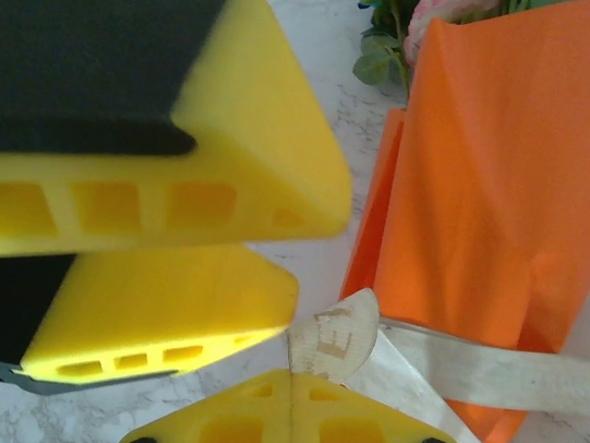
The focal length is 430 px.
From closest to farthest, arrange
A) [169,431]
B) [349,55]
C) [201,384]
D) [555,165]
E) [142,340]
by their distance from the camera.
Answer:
[169,431] < [142,340] < [555,165] < [201,384] < [349,55]

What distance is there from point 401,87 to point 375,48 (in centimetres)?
4.1

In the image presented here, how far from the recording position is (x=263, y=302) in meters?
0.11

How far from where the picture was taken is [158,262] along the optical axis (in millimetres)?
106

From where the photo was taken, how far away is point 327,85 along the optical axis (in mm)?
423

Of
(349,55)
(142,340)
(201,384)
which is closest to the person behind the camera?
(142,340)

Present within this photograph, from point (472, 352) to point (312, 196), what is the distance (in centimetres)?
15.1

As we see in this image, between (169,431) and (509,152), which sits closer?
(169,431)

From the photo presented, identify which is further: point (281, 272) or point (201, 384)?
point (201, 384)

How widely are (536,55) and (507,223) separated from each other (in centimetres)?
8.4

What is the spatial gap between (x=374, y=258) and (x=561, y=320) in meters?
0.10

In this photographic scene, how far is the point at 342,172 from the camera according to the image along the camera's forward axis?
72mm

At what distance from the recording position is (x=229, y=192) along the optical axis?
55 mm

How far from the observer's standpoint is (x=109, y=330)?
95 mm

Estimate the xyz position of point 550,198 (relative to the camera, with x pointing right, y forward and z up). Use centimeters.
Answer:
(11.2, 18.9, 1.0)

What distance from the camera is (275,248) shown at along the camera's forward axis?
1.181 ft

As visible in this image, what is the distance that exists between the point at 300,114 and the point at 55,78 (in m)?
0.03

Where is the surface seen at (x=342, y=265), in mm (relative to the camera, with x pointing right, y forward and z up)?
(36, 326, -34)

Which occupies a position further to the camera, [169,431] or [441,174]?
[441,174]

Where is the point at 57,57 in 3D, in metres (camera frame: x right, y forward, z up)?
(-0.025, 0.045, 0.017)

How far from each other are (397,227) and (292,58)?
145mm

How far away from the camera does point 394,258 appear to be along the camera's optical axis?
19.9 centimetres

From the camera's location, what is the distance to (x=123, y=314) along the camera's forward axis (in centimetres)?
9.7
